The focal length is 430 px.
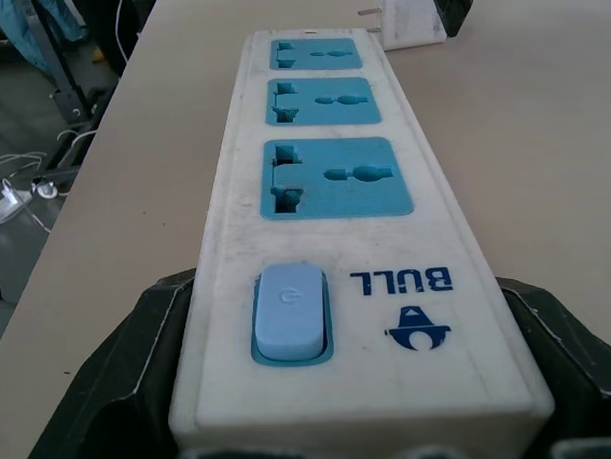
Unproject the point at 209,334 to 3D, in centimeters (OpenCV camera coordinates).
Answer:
(-1.5, 1.7, 6.7)

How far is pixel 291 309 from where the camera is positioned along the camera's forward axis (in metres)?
0.07

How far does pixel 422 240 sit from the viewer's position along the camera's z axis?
0.269 ft

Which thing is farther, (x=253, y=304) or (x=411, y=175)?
(x=411, y=175)

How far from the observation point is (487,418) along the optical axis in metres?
0.06

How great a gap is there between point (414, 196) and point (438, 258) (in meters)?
0.02

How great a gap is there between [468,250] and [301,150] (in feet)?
0.16

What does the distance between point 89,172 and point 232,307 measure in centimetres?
16.4

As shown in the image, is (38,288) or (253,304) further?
(38,288)

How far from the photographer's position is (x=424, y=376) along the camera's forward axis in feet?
0.20

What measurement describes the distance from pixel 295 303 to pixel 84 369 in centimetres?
3.2

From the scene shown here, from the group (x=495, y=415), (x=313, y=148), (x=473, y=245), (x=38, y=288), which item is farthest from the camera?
(x=38, y=288)

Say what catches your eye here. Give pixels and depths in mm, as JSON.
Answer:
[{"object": "charger", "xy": [411, 14], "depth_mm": 257}]

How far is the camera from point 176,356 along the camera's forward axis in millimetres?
68

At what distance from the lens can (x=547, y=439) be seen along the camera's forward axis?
0.06 metres

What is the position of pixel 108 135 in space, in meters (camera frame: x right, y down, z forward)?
(-0.108, -0.052, 0.232)

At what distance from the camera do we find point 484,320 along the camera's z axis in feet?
0.23

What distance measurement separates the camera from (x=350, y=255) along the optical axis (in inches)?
3.11
